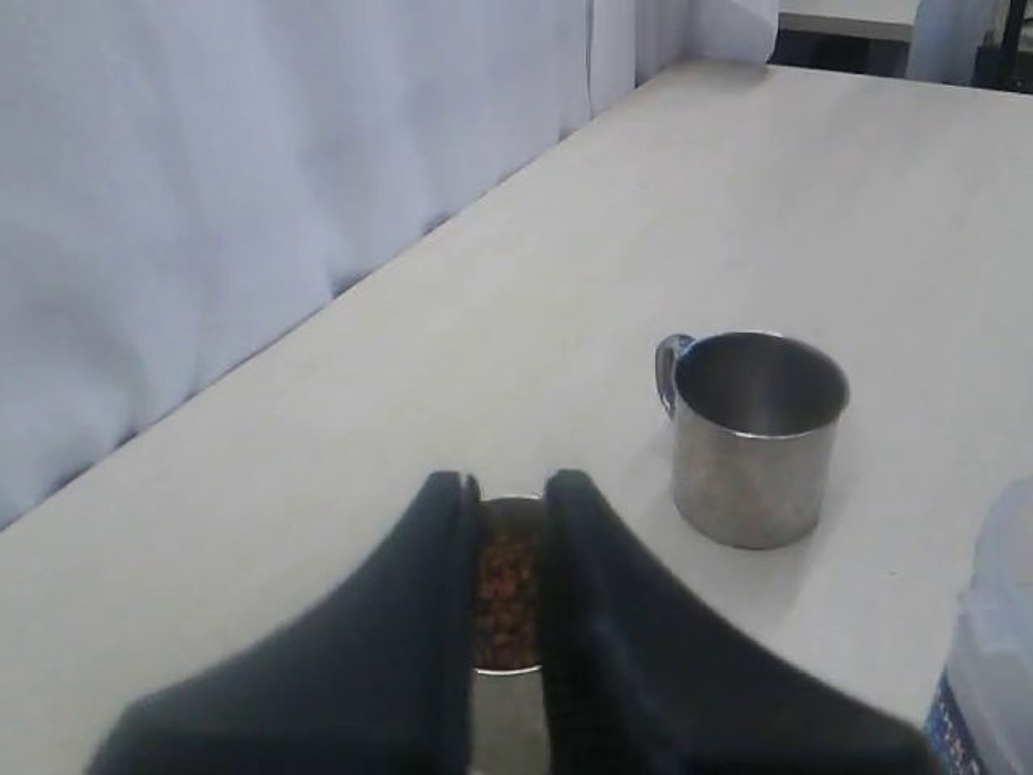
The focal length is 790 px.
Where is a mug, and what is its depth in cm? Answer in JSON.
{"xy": [754, 402], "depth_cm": 42.9}
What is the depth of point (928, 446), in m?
0.446
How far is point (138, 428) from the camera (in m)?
0.518
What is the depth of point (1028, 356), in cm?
50.2
